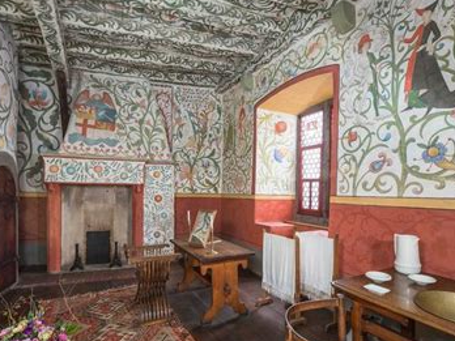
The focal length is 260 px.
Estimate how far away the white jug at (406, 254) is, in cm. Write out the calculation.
Endpoints: (408, 234), (408, 275)
Real size ≈ 32.6 cm
Apparent size = 275 - 234 = 41 px
Distance from the camera = focal length * real size / apparent size = 260 * 32.6 / 41 = 206.7 cm
